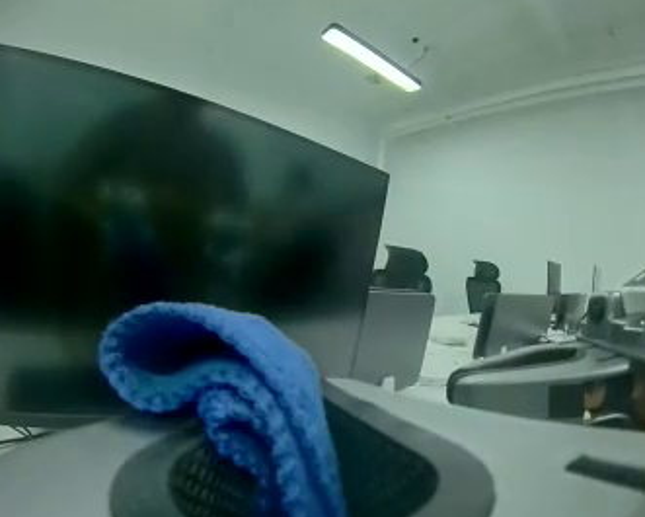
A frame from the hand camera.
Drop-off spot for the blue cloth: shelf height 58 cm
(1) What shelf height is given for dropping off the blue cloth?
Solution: The shelf height given is 58 cm.
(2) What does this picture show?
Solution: It shows an office-like room with a fuzzy blue cloth close to the camera, a big dark screen behind it, and desks, chairs and more screens in the background under a ceiling light.
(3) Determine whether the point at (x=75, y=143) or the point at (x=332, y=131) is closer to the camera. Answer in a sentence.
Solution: Of the point at (x=75, y=143) and the point at (x=332, y=131), the camera is closer to the point at (x=75, y=143).
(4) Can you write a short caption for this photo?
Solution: A folded blue cloth sits in front of a large dark screen in an office.
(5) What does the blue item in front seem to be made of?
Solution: Soft, fuzzy fabric
